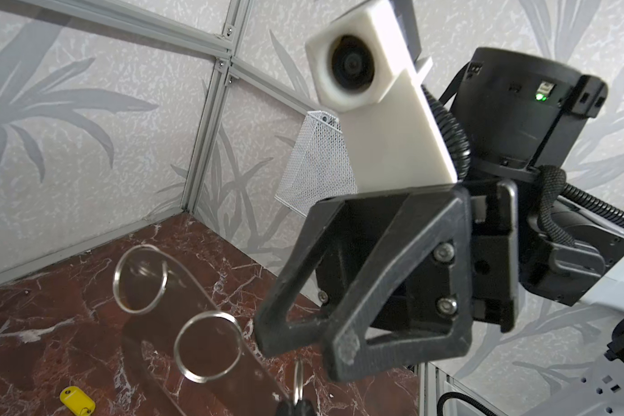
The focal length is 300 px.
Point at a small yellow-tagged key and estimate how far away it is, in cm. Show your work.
Pixel: (77, 400)
Opposite edges: (63, 389), (91, 413)
Size in pixels = sqrt((91 - 63)**2 + (413 - 389)**2) = 37 px
True size ~ 5.0 cm
Distance = focal length * true size / size in pixels = 300 * 5.0 / 37 = 40.5 cm
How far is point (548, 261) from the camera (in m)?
0.189
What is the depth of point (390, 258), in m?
0.106
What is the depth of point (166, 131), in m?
0.671
